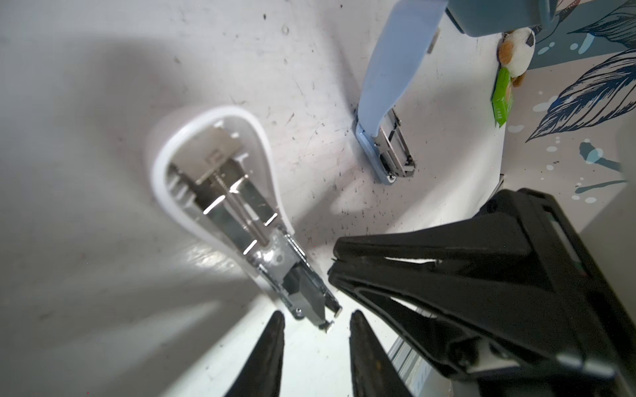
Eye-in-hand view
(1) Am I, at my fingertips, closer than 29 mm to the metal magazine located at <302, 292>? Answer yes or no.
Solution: yes
